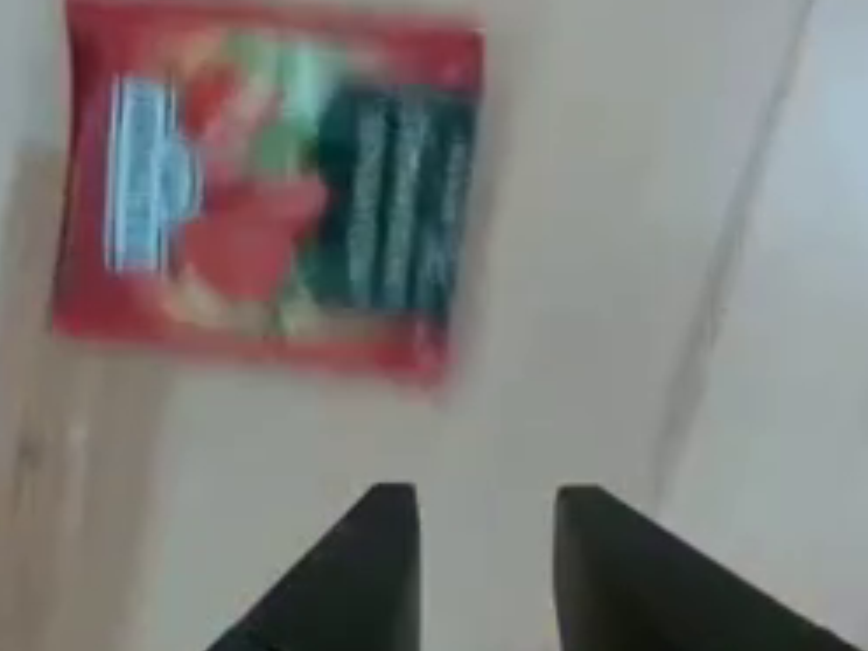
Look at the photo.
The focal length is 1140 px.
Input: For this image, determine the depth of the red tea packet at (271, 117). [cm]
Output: around 20 centimetres
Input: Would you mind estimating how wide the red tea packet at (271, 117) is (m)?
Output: around 0.07 metres
